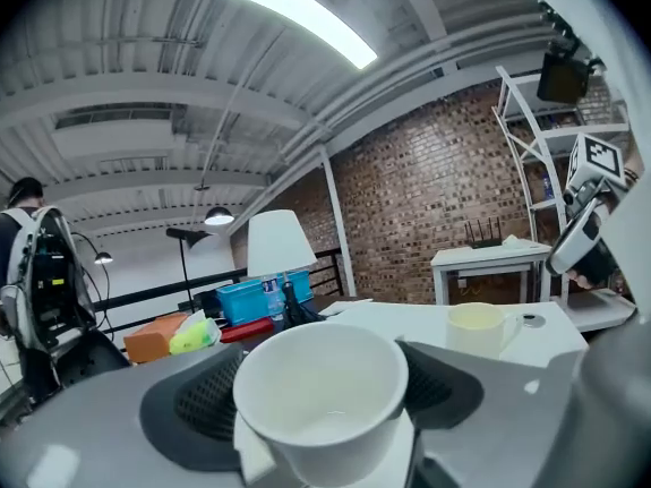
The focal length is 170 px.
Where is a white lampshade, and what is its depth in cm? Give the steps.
Location: (279, 246)
Edges: (270, 212), (283, 271)
Span in pixels = sqrt((283 - 270)^2 + (271 - 212)^2) = 60 px
Physical span ≈ 16.8 cm
Distance from the camera = focal length * physical span / span in pixels = 170 * 16.8 / 60 = 47.6 cm
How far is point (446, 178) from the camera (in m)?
1.412
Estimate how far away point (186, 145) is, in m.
1.658
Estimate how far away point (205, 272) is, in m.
4.733
